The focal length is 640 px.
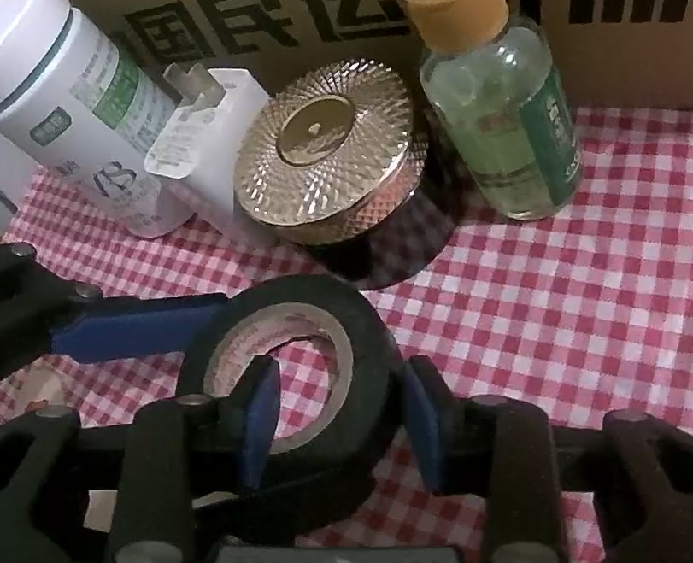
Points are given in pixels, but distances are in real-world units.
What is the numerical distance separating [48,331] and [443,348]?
11.0cm

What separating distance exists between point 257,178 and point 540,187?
0.254 feet

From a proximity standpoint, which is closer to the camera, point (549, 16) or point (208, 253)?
point (549, 16)

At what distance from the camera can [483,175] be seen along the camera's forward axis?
164mm

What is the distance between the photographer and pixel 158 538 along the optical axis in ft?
0.20

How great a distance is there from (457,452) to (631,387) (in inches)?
2.82

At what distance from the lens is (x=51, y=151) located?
0.20m

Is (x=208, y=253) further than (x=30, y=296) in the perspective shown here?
Yes

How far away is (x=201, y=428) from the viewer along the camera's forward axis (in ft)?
0.33

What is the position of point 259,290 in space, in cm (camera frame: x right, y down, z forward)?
(-2.4, 0.3, 17.3)

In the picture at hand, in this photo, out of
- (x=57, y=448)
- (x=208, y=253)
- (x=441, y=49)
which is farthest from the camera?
(x=208, y=253)

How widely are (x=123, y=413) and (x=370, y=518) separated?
4.05 inches

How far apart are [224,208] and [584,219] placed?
0.11m

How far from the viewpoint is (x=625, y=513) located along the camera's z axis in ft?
0.24

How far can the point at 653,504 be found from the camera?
0.214ft

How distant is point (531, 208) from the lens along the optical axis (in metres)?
0.17

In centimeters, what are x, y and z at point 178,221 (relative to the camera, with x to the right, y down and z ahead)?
(-6.6, -2.3, 24.4)

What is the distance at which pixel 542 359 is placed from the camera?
0.528ft

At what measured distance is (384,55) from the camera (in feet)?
0.62

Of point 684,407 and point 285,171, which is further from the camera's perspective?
point 285,171

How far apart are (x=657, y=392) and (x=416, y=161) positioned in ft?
0.28

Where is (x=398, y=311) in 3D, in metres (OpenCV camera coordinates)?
(0.015, 0.009, 0.187)

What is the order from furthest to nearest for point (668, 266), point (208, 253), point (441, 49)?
point (208, 253) > point (668, 266) > point (441, 49)
